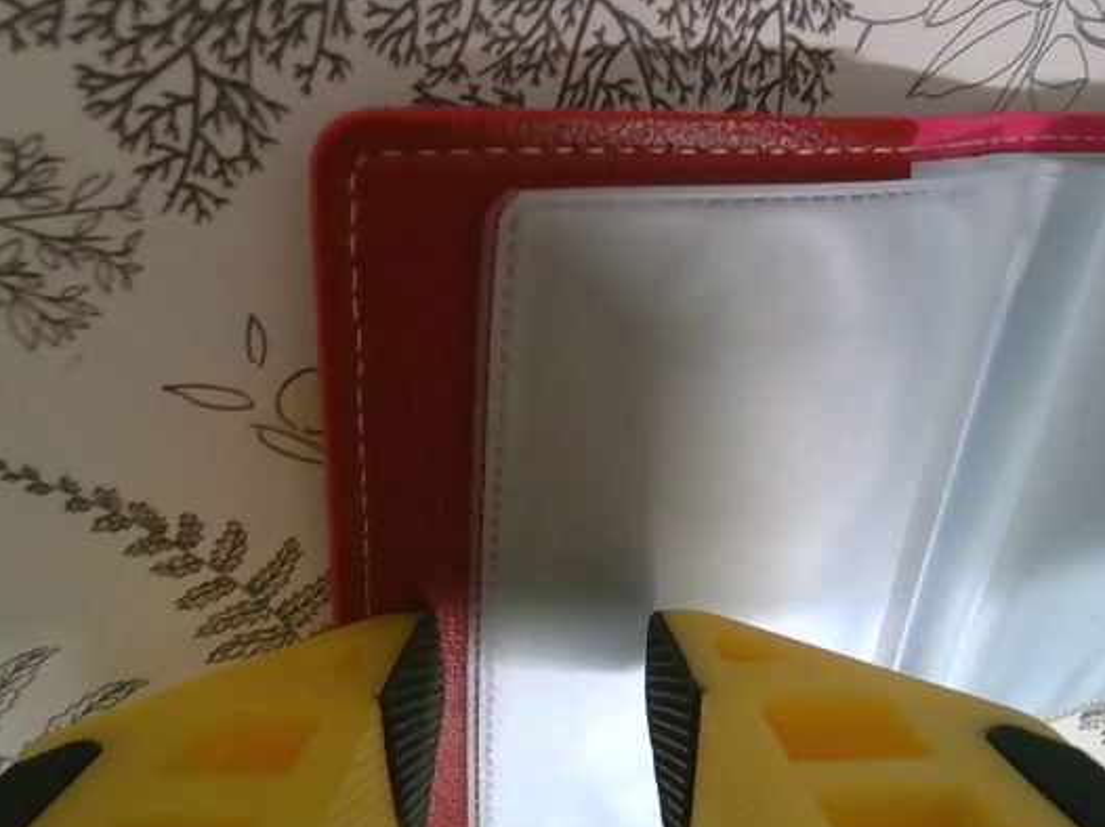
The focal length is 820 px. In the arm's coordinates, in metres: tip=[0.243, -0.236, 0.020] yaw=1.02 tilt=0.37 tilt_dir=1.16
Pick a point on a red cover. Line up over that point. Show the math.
Red cover: pixel (408, 179)
Going straight down, the gripper lands at: (541, 646)
Gap right in the picture ≈ -0.012 m
Gap up in the picture ≈ 0.055 m
Picture right, in the arm's axes = (cos(yaw), sin(yaw)) = (cos(1.02), sin(1.02)) = (0.523, 0.852)
Picture up, in the arm's axes = (-sin(yaw), cos(yaw)) = (-0.852, 0.523)
Move = gap right × picture right + gap up × picture up = -0.012 × (0.523, 0.852) + 0.055 × (-0.852, 0.523) = (-0.053, 0.019) m
New position = tip + move = (0.243, -0.236) + (-0.053, 0.019) = (0.190, -0.217) m
Length of the move = √((-0.053)² + 0.019²) = 0.056 m
Lined up before the move (within 0.02 m)? 0.056 ≥ 0.02, so no
